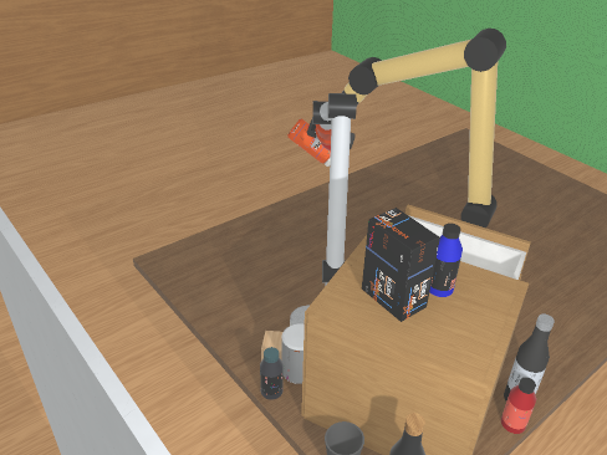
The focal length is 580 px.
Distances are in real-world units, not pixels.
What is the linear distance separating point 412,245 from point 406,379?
0.232 m

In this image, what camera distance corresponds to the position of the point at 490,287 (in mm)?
1068

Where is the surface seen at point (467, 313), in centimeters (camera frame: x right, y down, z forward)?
(28.8, 15.3, 101.0)

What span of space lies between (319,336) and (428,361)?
0.199 metres

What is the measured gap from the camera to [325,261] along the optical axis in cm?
134.2

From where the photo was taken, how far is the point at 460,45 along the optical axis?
1357 millimetres

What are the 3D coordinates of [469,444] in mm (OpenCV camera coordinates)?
(280, 367, 968)

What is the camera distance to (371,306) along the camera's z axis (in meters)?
1.023

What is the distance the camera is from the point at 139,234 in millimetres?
2778

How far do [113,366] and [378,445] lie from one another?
1.324 m

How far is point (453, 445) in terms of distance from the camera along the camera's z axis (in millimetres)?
990

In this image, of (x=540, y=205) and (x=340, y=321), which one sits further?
(x=540, y=205)

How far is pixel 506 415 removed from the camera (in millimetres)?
1133

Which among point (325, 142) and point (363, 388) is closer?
point (363, 388)

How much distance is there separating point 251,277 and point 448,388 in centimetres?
70.7

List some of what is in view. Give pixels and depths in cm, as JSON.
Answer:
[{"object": "jar", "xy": [307, 142], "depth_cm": 169.0}, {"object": "box", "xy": [399, 262], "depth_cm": 93.8}]

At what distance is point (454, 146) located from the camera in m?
2.150
